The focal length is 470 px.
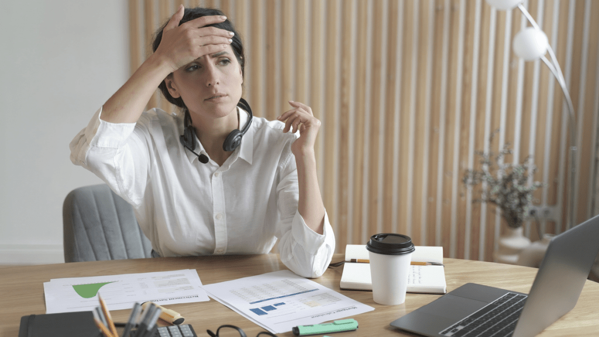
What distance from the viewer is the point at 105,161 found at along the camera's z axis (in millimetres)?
1291

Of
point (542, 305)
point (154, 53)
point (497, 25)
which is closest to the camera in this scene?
point (542, 305)

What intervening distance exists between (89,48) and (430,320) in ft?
9.82

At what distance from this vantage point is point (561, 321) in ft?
3.21

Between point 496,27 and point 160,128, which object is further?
point 496,27

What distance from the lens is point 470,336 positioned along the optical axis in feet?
2.89

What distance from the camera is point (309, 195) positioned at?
4.40ft

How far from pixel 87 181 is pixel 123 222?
169 centimetres

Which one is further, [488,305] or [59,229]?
[59,229]

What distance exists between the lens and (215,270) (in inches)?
51.4

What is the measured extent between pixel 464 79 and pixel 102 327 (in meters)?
2.93

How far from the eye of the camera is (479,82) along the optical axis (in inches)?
123

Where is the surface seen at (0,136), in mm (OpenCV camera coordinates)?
(-2063, -220, 3258)

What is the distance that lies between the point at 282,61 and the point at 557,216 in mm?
2100

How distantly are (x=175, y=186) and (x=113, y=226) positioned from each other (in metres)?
0.44

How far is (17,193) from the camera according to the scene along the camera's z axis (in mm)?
3328

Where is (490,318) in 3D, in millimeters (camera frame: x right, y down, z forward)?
(388, 305, 960)

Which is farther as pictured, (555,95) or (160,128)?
(555,95)

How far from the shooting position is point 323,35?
3.12 metres

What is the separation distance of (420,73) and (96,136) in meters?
2.36

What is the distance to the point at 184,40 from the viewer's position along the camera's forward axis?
4.22ft

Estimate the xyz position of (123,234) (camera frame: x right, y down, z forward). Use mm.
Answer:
(-679, 254, 1826)

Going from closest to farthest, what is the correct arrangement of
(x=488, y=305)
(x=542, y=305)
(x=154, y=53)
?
(x=542, y=305), (x=488, y=305), (x=154, y=53)
